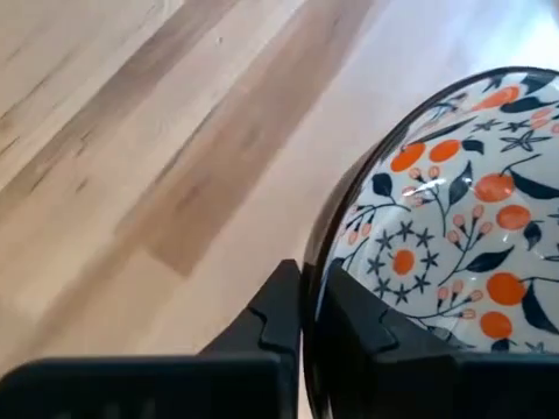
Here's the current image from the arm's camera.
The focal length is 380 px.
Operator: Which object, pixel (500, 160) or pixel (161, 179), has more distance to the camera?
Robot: pixel (161, 179)
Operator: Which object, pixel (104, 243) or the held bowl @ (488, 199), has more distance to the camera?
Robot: pixel (104, 243)
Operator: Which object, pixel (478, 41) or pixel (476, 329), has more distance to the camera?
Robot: pixel (478, 41)
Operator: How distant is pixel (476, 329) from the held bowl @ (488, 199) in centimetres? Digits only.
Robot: 4.8
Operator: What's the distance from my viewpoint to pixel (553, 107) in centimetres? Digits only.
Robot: 12.5
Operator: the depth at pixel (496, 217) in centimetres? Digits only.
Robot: 13.7
